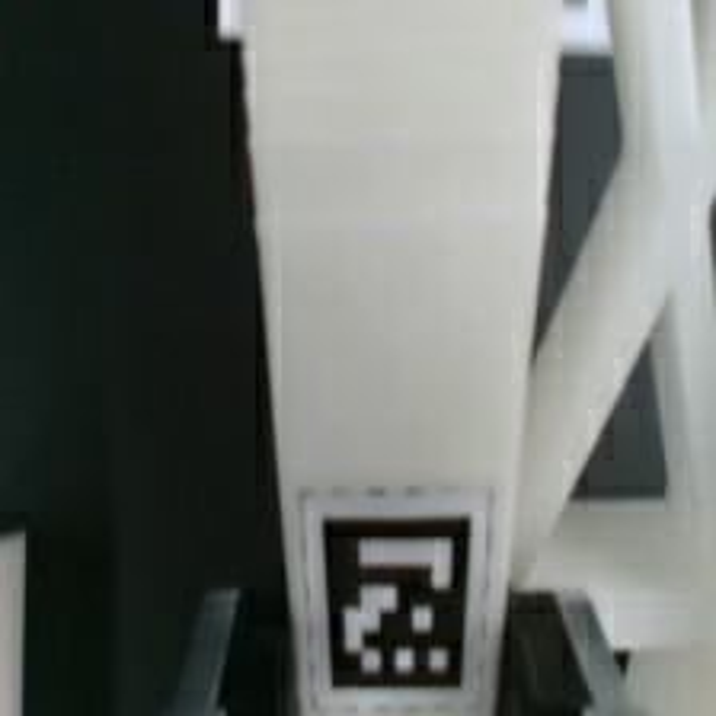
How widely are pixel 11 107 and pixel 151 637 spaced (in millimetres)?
128

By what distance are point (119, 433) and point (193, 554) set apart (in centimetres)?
3.8

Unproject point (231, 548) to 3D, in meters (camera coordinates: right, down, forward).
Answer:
(-0.051, 0.043, 0.196)

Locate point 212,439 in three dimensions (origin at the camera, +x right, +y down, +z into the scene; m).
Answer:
(-0.059, 0.019, 0.198)

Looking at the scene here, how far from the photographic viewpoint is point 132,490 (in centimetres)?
19.4

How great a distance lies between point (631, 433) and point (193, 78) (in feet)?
0.664

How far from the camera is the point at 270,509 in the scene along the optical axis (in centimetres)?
19.9

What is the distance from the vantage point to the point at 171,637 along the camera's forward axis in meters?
0.191

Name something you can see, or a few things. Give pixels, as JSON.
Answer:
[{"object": "tagged white slab", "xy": [385, 289]}]

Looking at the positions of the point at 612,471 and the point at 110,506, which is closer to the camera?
the point at 110,506

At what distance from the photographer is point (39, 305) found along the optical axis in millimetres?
194

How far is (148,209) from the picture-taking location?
201 mm

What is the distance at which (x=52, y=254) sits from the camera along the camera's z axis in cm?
19.5

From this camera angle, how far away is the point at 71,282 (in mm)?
196

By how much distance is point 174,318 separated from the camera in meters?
0.199

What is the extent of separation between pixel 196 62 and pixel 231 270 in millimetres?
50

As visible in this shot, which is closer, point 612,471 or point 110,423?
point 110,423
